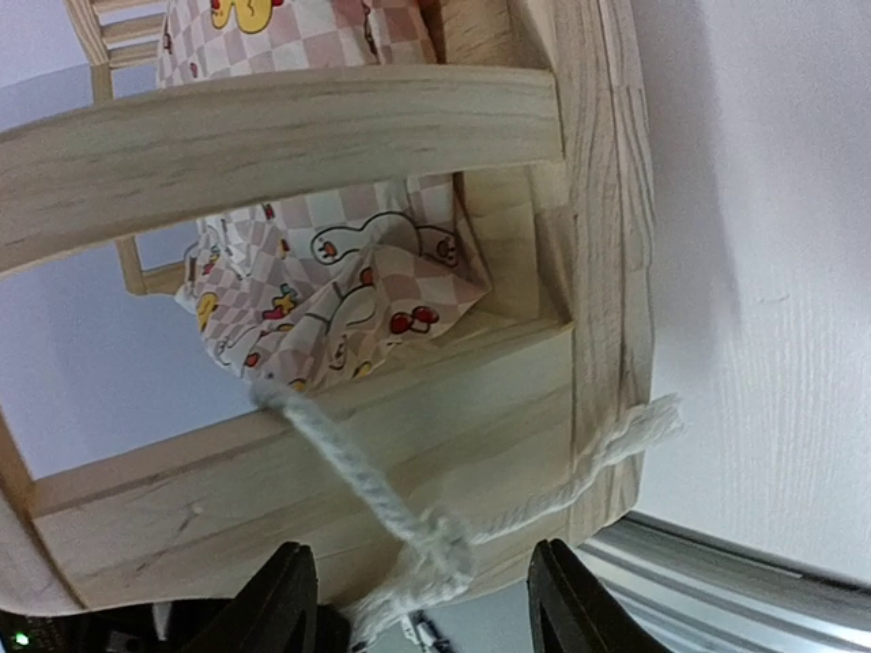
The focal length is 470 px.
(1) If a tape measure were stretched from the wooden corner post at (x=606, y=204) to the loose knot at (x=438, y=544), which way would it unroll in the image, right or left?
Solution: left
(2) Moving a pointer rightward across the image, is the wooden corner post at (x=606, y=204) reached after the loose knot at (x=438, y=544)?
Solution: yes
